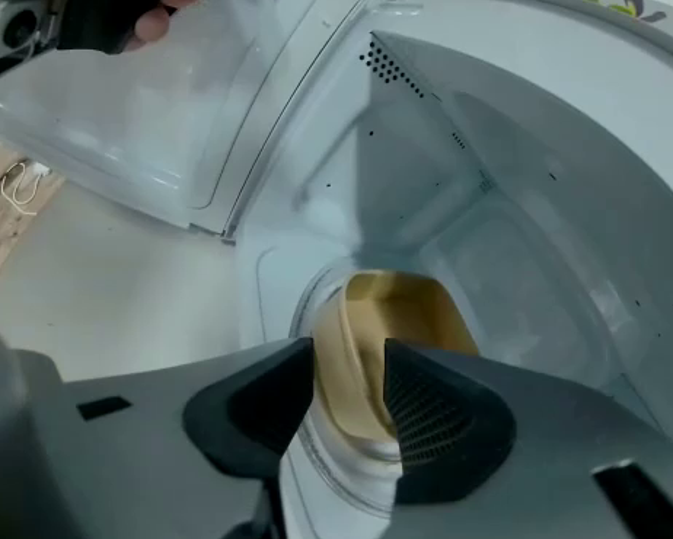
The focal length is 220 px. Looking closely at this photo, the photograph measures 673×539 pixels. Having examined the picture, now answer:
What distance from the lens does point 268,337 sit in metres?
0.150

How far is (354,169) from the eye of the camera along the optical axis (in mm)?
193

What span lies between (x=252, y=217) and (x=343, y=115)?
118 mm

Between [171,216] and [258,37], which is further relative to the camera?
[171,216]

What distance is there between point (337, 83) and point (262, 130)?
5.9cm

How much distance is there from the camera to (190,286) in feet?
0.574

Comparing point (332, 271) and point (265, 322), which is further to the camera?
point (332, 271)

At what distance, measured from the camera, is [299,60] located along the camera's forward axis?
0.092 metres

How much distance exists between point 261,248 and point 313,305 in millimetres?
67

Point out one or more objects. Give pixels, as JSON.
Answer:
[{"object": "container", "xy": [410, 306]}]

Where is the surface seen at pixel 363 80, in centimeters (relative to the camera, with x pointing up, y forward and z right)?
(11.5, 10.4, 1.6)

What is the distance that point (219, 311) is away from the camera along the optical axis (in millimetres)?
183

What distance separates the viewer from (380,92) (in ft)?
0.370

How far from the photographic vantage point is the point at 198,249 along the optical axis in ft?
0.635

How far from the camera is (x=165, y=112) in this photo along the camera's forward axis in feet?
0.350

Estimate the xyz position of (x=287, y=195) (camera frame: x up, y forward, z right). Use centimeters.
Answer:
(6.2, 17.7, -4.2)

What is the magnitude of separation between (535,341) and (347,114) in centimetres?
30.5

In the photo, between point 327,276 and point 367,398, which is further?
point 327,276
